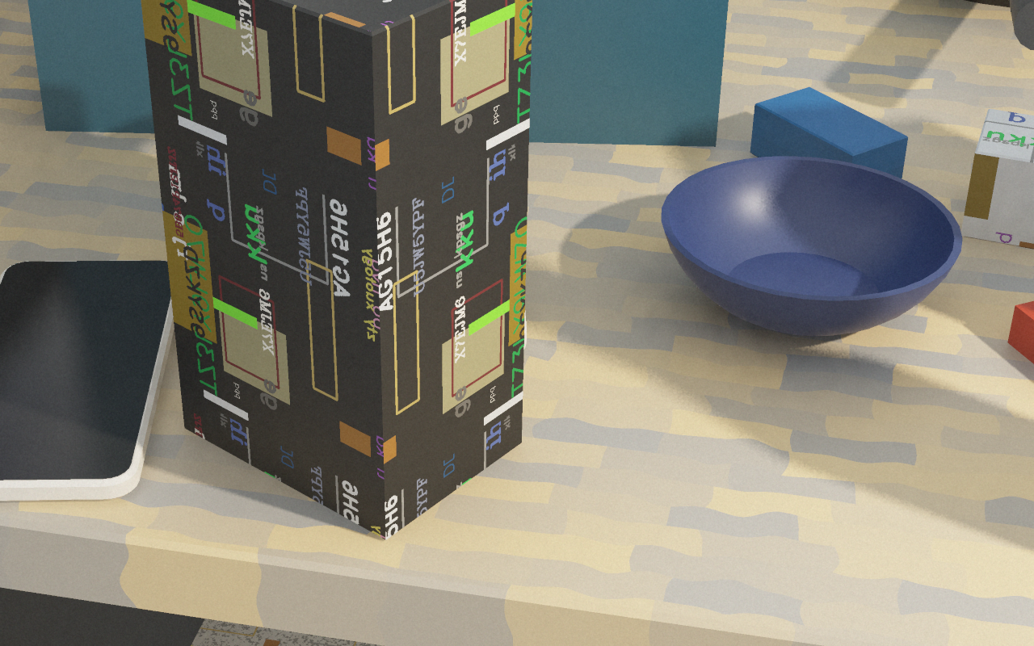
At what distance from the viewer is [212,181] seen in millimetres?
522

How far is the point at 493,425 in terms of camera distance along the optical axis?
22.35 inches

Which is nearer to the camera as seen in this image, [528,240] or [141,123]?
[528,240]

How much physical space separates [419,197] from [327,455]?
9.6cm

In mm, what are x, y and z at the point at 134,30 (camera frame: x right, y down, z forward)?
(-166, -127, 755)

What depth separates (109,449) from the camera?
566mm

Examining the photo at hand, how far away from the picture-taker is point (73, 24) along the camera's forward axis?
29.71 inches

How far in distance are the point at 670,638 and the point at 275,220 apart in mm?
170

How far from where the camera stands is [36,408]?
58.5 cm

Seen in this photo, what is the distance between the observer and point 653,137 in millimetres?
779

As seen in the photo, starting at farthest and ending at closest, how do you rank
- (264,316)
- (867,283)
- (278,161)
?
(867,283) > (264,316) > (278,161)

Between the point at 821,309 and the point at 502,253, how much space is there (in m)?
0.134

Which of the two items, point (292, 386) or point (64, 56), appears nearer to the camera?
point (292, 386)

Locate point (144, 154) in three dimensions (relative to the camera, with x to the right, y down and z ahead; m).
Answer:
(-0.163, -0.074, 0.764)

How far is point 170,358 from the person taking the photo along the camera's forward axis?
0.627m

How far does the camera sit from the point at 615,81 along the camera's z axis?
0.765 metres

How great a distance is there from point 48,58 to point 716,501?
37.8 cm
